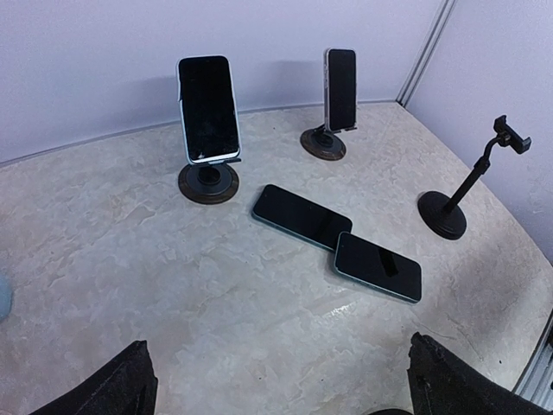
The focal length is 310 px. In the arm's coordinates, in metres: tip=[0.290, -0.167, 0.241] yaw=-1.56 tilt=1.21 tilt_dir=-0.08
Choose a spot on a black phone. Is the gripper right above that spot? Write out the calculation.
Black phone: at (282, 209)
Where the gripper would land: (229, 411)
Error right in the picture ≈ 0.058 m
Error up in the picture ≈ 0.274 m
Picture right, in the arm's axes = (cos(yaw), sin(yaw)) = (cos(-1.56), sin(-1.56)) = (0.011, -1.000)
Picture up, in the arm's axes = (-sin(yaw), cos(yaw)) = (1.000, 0.011)
Move = error right * picture right + error up * picture up = 0.058 * (0.011, -1.000) + 0.274 * (1.000, 0.011) = (0.275, -0.055) m
New position = tip + move = (0.290, -0.167) + (0.275, -0.055) = (0.565, -0.222) m
Length of the move = sqrt(0.275^2 + (-0.055)^2) = 0.280 m
Lined up (within 0.02 m)? 0.280 >= 0.02, so no
